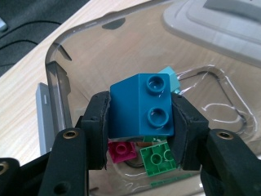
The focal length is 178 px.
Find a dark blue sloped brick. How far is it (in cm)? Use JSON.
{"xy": [140, 107], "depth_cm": 8.8}
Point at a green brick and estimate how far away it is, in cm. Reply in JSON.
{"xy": [158, 159], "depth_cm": 20.8}
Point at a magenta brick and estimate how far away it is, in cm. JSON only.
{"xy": [124, 150], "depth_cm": 22.1}
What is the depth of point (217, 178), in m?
0.064
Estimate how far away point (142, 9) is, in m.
0.173
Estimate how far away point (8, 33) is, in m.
1.313
